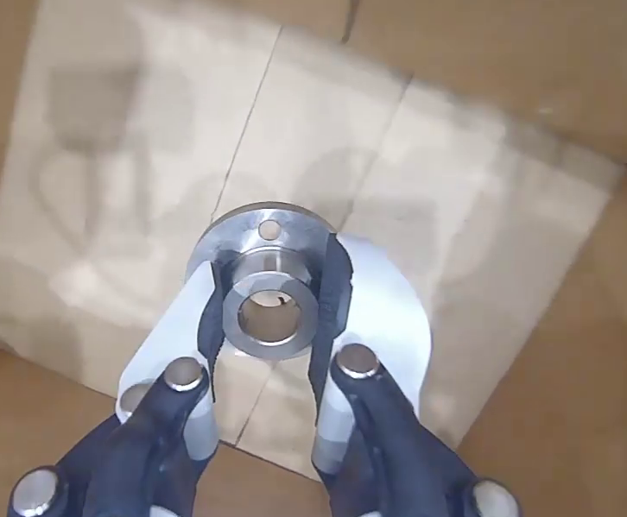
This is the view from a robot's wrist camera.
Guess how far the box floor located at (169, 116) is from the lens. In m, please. Around 0.198 metres
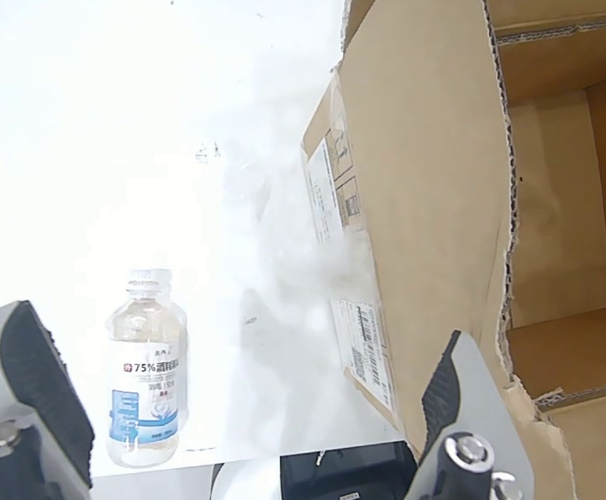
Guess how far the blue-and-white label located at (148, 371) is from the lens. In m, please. Around 0.322 metres
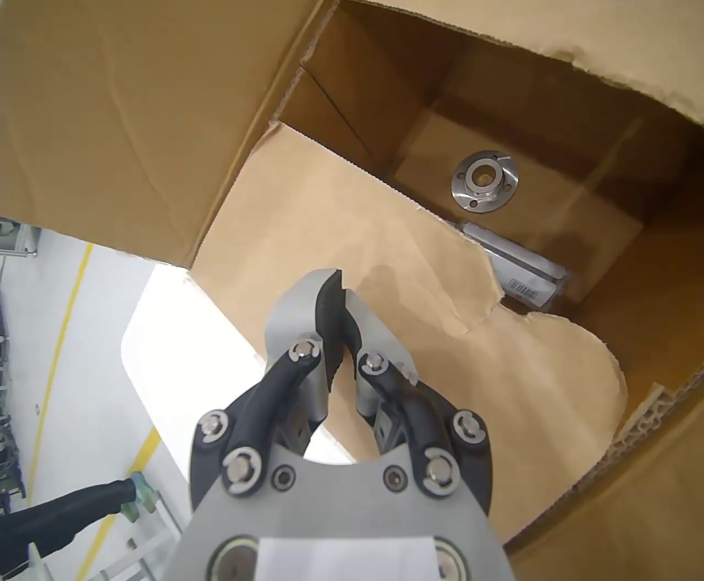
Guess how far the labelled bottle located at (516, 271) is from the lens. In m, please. Around 0.207 metres
